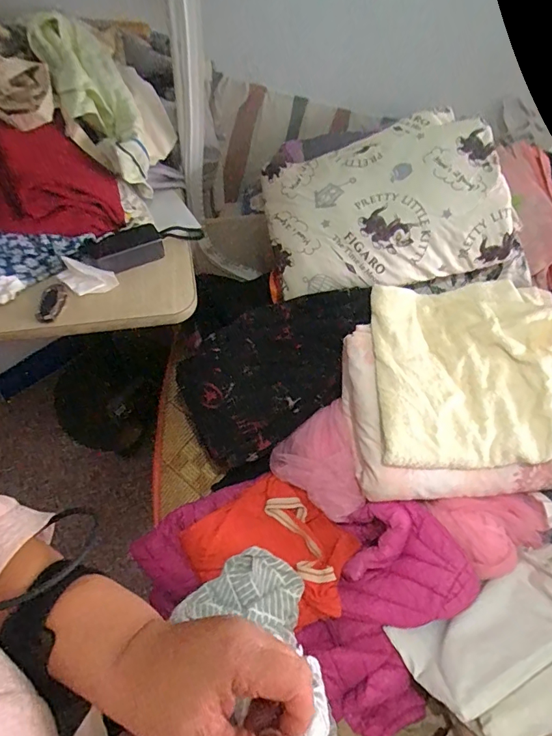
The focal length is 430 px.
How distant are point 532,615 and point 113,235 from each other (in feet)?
3.08

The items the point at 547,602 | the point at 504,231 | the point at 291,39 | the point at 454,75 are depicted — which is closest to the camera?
the point at 547,602

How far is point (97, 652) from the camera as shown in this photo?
0.832 ft

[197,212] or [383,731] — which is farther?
[197,212]

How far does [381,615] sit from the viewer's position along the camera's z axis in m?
0.71

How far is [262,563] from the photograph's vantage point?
2.346ft

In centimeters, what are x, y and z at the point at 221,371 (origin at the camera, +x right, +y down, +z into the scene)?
(-10.3, 0.7, 82.2)

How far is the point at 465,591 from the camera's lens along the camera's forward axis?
26.54 inches

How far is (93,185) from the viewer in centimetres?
75.2

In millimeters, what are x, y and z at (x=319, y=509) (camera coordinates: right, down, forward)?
(79, 260, 798)

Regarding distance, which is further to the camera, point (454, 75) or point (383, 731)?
point (454, 75)

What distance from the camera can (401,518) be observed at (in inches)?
28.46

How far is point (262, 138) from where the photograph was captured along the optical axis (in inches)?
46.74

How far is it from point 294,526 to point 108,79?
89.9 centimetres

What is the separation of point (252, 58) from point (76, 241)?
24.16 inches

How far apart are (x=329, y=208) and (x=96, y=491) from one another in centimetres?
104.4

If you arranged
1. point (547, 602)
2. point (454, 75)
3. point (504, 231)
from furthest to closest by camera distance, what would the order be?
point (454, 75) > point (504, 231) > point (547, 602)

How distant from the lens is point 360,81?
1.12m

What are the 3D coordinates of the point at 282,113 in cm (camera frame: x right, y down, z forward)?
(1.8, -67.2, 114.7)

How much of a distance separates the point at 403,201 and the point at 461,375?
1.092ft

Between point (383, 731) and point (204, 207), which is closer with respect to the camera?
point (383, 731)

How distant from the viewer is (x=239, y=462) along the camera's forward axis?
800mm

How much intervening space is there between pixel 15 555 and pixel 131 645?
0.319 feet
